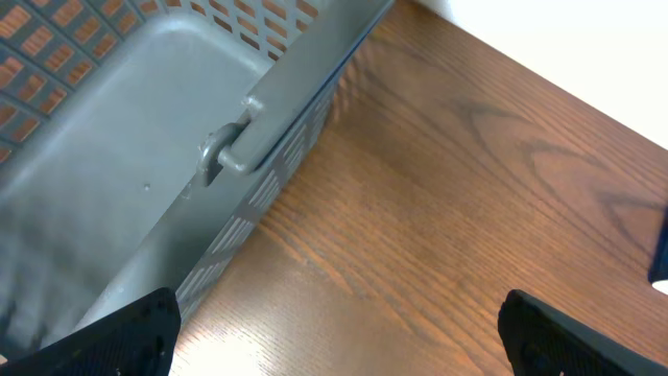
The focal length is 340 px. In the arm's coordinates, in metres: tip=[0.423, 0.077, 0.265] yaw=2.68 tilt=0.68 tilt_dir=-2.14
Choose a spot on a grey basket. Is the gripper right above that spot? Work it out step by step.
Grey basket: at (161, 126)
Where the gripper would land: (313, 276)
Error right in the image ~ -0.174 m
Error up in the image ~ 0.160 m
Image right, in the arm's axes = (cos(yaw), sin(yaw)) = (cos(2.68), sin(2.68)) = (-0.895, 0.445)
Image up, in the arm's axes = (-sin(yaw), cos(yaw)) = (-0.445, -0.895)
Move = error right * image right + error up * image up = -0.174 * (-0.895, 0.445) + 0.160 * (-0.445, -0.895) = (0.085, -0.221) m
New position = tip + move = (0.423, 0.077) + (0.085, -0.221) = (0.508, -0.144) m
Length of the move = sqrt(0.085**2 + (-0.221)**2) = 0.237 m
Lined up (within 0.02 m)? 0.237 >= 0.02, so no
